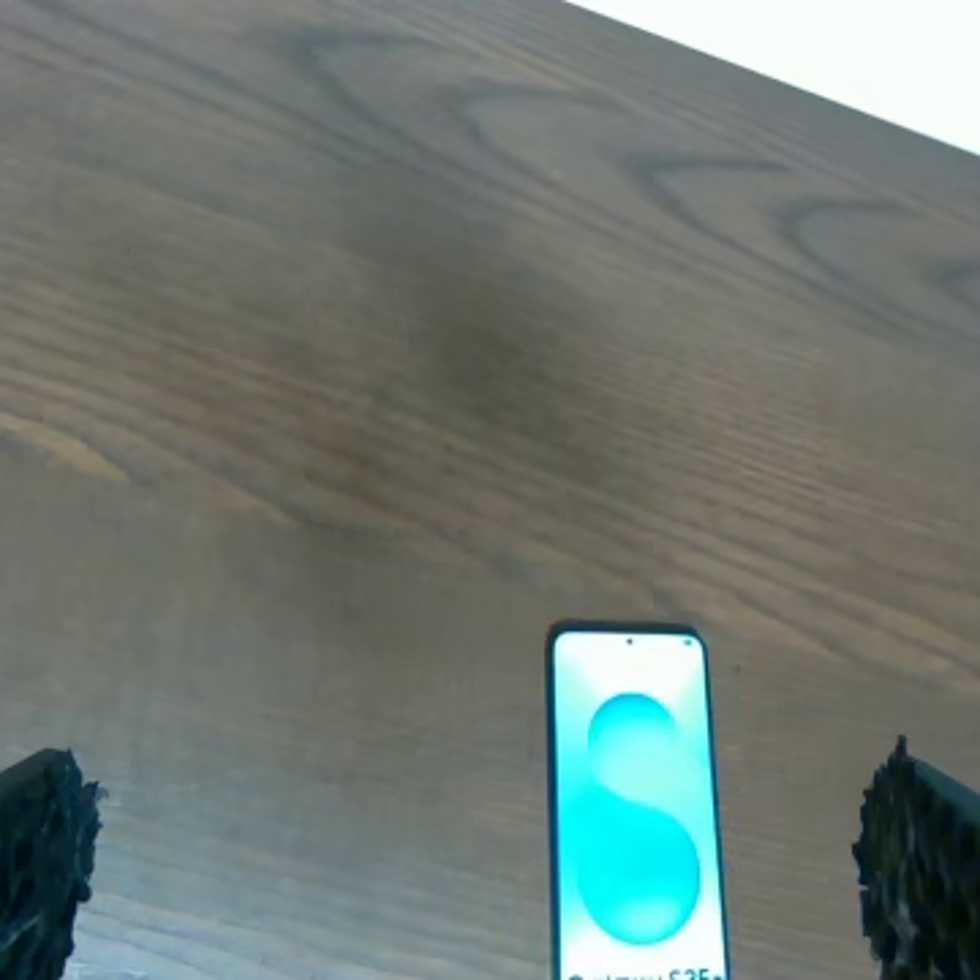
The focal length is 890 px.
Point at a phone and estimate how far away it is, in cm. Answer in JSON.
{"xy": [638, 910], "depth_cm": 36.7}
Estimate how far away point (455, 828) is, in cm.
36.4
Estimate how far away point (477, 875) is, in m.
0.361
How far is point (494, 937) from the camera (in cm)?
35.5
